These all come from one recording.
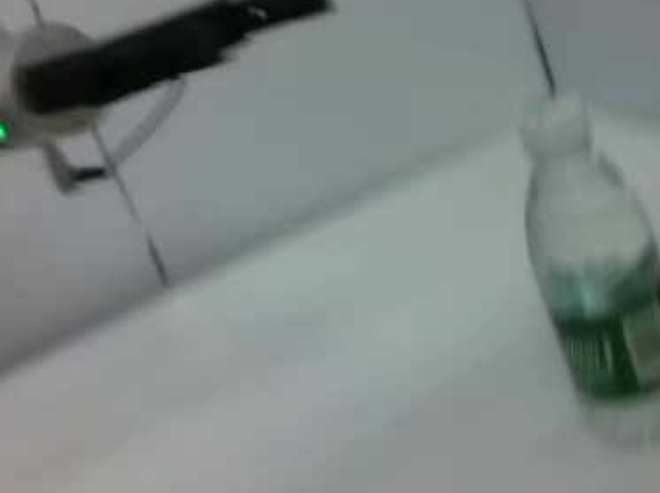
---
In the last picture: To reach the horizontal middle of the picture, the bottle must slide left.
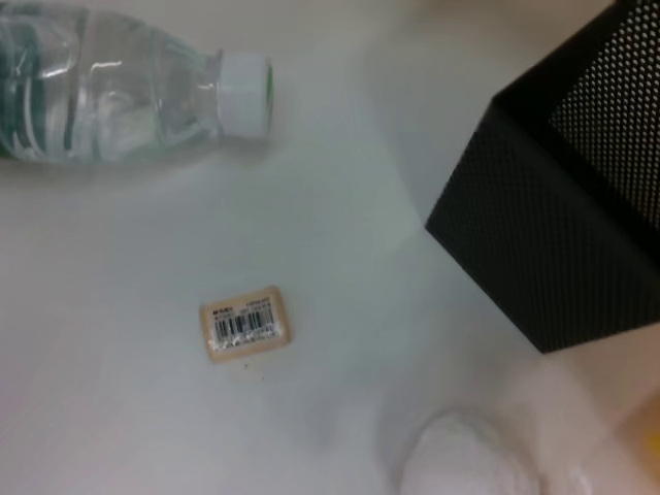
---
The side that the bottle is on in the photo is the left.
